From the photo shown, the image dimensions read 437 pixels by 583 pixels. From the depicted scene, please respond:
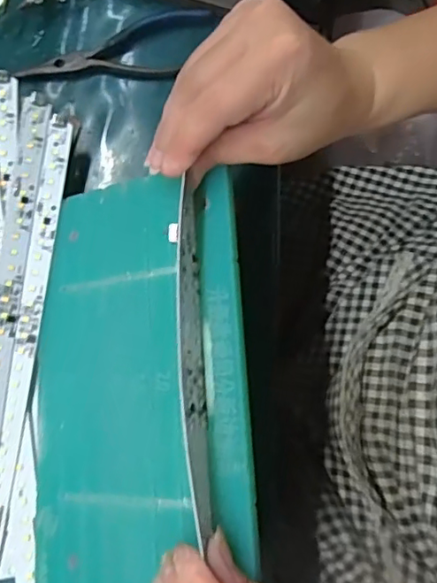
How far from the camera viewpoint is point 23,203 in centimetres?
35.2

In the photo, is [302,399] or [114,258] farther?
[302,399]

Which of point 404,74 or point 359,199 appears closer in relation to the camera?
point 404,74

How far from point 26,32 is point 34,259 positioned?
183mm

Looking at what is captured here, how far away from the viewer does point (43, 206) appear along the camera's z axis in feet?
1.17

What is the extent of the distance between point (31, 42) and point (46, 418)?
0.27 metres

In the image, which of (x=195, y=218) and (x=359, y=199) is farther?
(x=359, y=199)

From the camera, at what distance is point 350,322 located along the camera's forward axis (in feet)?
1.60

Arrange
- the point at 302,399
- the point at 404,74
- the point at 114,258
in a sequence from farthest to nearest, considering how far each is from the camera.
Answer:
the point at 302,399, the point at 114,258, the point at 404,74

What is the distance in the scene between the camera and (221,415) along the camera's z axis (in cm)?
28.8

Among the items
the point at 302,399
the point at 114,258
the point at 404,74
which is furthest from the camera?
the point at 302,399

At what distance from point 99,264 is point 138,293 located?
0.04m

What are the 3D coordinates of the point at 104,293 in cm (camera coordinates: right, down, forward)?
(-6.8, 0.0, 33.4)

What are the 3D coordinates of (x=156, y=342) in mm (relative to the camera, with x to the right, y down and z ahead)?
(-35, 27, 313)

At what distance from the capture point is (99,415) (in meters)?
0.33

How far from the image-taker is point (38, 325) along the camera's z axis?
35.5cm

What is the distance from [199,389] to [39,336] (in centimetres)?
12.7

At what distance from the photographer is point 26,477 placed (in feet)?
1.14

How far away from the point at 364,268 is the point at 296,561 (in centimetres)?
23.3

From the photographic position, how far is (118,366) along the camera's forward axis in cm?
32.3

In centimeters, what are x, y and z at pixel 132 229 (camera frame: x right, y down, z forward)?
(-5.1, -3.7, 32.8)

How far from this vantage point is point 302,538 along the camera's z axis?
1.459 feet

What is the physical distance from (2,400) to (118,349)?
0.277ft
